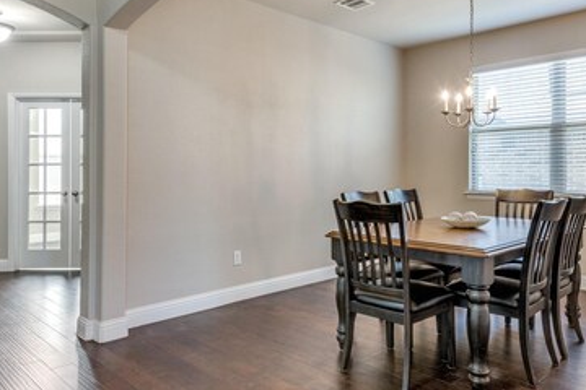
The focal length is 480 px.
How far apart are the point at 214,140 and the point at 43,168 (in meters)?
2.78

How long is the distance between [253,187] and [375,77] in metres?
2.29

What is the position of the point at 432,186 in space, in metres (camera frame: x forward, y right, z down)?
(5.94, 1.70, -0.12)

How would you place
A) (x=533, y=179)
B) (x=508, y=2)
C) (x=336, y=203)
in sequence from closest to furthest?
(x=336, y=203) → (x=508, y=2) → (x=533, y=179)

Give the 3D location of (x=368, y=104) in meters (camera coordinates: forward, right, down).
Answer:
(5.67, 0.89, -1.08)

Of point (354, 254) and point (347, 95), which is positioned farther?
point (347, 95)

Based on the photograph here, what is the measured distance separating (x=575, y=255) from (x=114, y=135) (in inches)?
128

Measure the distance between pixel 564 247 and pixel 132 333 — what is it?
297 centimetres

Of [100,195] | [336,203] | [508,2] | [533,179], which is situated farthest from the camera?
[533,179]

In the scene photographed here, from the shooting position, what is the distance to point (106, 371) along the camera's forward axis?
291 centimetres

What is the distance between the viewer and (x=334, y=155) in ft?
17.2

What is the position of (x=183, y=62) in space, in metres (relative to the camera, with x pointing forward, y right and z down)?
(3.90, -0.91, -1.10)

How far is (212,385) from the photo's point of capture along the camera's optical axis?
274 cm

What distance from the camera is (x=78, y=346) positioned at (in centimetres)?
332

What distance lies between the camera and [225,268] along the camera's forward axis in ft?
14.1

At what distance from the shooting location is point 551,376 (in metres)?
2.86

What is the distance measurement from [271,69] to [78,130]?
264cm

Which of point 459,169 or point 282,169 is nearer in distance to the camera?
point 282,169

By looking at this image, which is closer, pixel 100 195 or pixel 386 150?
pixel 100 195

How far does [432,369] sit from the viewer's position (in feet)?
9.68

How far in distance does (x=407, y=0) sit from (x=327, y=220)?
2311 millimetres

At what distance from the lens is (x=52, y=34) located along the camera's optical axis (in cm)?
526

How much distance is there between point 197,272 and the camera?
161 inches
